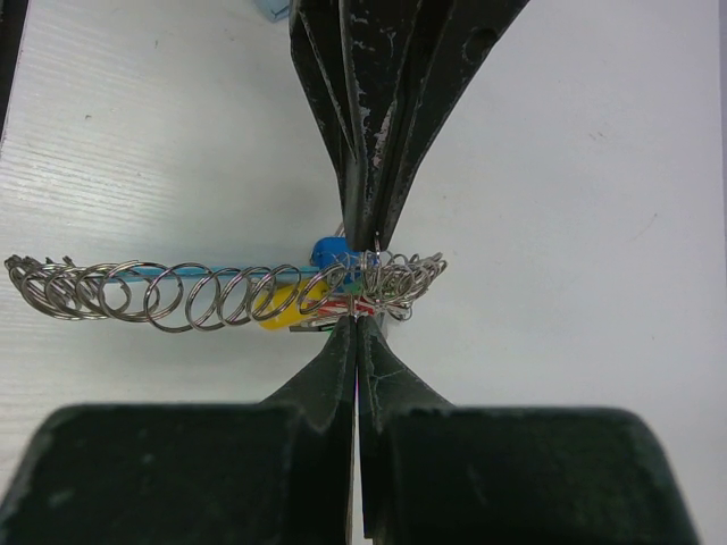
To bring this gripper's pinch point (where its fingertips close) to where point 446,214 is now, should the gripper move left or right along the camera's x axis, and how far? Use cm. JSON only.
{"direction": "right", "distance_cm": 6.5}

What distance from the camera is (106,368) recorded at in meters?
0.224

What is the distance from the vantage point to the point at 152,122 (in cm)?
24.4

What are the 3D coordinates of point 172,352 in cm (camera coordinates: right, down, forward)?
(-10.4, 4.2, 23.9)

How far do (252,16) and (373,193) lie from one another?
20.9cm

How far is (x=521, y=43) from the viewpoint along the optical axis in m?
0.391

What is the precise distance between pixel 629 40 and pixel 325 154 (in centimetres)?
40.1

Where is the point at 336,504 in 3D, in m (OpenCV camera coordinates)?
(-0.004, 0.032, 0.061)

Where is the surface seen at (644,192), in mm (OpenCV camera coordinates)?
(296, -86, 462)

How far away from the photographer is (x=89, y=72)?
0.232m

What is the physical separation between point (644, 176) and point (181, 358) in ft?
1.572

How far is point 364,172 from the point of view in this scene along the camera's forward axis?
0.131 metres

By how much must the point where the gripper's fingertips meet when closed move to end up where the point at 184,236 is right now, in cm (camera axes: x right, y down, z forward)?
(-9.8, -3.8, 9.8)

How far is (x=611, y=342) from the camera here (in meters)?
0.414

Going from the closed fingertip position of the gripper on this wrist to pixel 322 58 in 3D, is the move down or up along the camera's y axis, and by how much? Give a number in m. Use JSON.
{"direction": "up", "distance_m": 0.082}

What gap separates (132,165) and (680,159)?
56.0 centimetres

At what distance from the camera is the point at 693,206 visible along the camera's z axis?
19.91 inches

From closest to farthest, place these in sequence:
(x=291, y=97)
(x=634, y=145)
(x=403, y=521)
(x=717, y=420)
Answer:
(x=403, y=521)
(x=291, y=97)
(x=634, y=145)
(x=717, y=420)

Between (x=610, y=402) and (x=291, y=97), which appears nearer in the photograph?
(x=291, y=97)

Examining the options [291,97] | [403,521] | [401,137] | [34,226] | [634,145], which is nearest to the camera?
[403,521]

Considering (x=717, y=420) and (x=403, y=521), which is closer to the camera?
(x=403, y=521)

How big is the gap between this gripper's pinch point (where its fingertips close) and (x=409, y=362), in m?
0.168

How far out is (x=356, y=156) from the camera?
0.131 m

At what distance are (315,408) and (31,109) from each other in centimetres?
23.8

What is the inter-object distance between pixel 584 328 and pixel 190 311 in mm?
335

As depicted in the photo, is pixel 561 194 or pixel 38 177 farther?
pixel 561 194

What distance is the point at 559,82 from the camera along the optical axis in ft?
1.349
